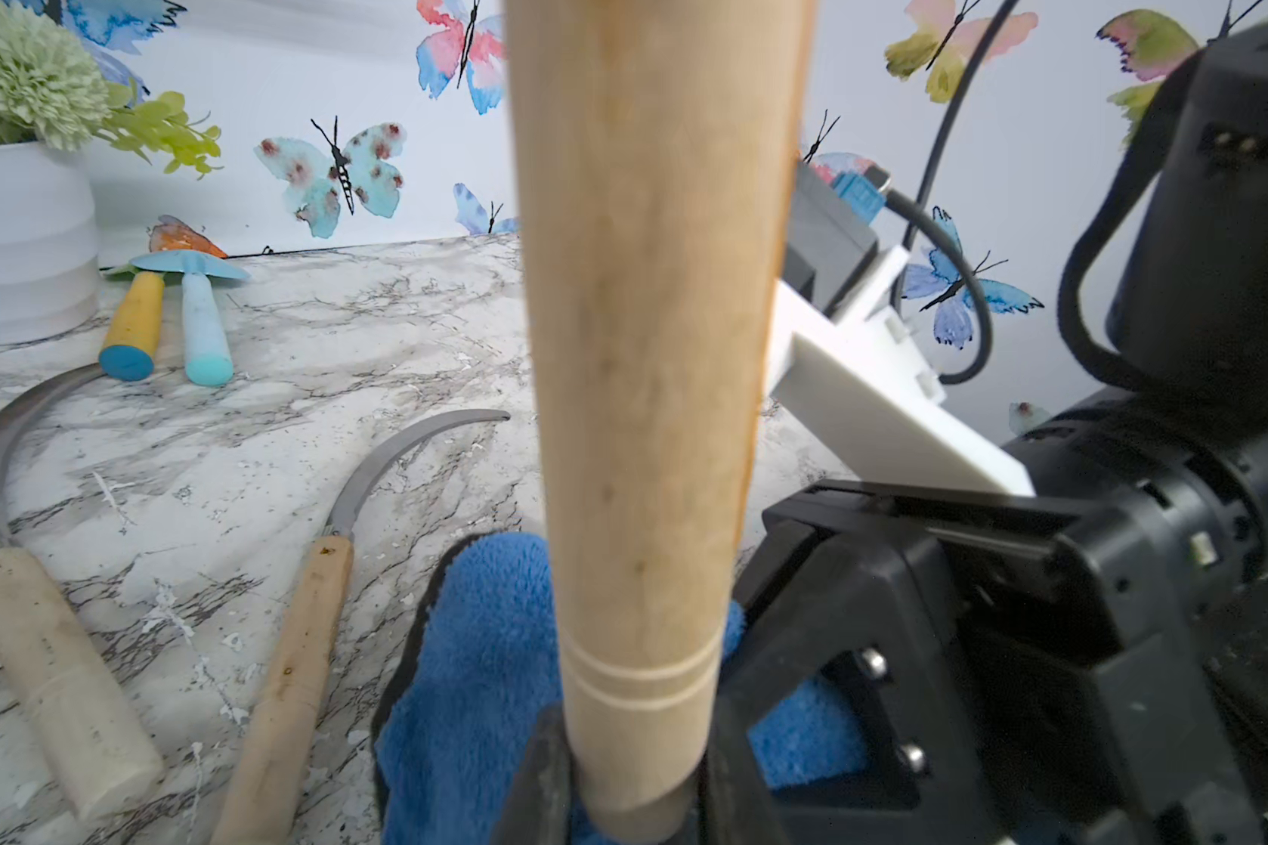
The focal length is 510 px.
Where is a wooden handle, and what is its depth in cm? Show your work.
Position in the image: (264, 791)
Edges: (261, 693), (319, 711)
Span in the image = sqrt((319 - 261)^2 + (711 - 693)^2) = 61 px
Real span ≈ 2.3 cm
Distance from the camera = focal length * real span / span in the image = 510 * 2.3 / 61 = 19.2 cm
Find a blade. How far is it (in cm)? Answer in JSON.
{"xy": [385, 454], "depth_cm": 33.2}
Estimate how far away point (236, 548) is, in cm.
26.7
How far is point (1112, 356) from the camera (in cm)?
12.3
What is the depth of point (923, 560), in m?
0.10
